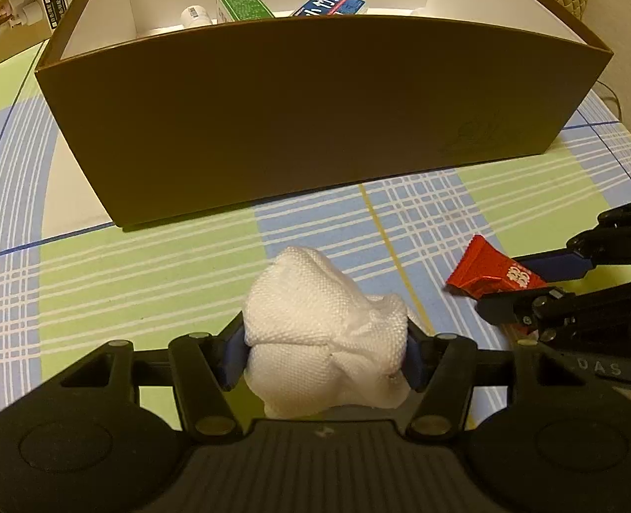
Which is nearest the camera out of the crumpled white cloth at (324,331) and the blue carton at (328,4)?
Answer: crumpled white cloth
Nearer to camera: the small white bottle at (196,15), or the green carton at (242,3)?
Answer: green carton
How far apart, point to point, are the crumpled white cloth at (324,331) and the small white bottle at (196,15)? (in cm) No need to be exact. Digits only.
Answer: 31
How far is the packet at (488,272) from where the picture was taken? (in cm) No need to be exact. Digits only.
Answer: 19
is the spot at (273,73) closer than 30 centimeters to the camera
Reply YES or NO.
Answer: YES.
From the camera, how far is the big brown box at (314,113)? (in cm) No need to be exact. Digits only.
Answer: 17
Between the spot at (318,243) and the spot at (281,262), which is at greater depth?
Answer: spot at (318,243)
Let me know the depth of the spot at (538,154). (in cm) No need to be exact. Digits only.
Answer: 27
